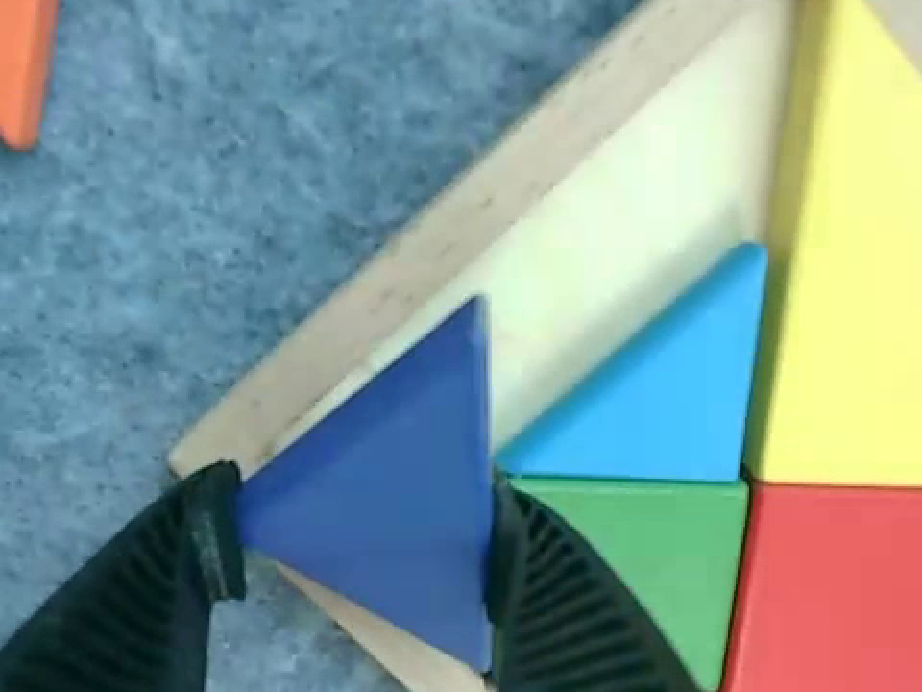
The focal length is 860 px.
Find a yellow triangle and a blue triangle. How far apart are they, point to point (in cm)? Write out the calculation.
Yellow triangle: pixel (851, 396), depth ≈ 12.0 cm
Blue triangle: pixel (659, 412), depth ≈ 12.2 cm
Gap across the image ≈ 2.6 cm
Depth gap = 12.2 - 12.0 = 0.2 cm
Straight-line distance = √(gap across the image² + depth gap²) = √(2.6² + 0.2²) = 2.6 cm
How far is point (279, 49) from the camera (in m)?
0.121
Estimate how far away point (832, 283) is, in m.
0.116
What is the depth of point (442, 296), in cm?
12.6
